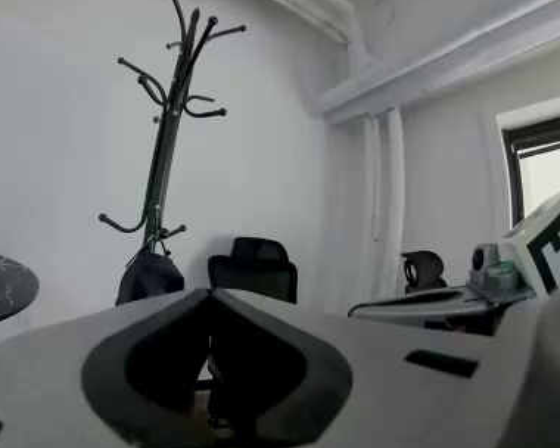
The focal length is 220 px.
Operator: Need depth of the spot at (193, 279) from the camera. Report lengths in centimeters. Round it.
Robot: ~116 centimeters.
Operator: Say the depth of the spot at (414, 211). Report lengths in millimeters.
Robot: ~1425 millimeters.
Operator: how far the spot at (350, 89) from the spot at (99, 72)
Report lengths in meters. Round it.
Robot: ~1.61 meters.
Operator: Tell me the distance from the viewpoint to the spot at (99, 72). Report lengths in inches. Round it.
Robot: ~30 inches.
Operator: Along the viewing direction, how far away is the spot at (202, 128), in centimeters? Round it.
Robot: ~115 centimeters.
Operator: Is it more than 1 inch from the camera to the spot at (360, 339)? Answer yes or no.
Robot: Yes.
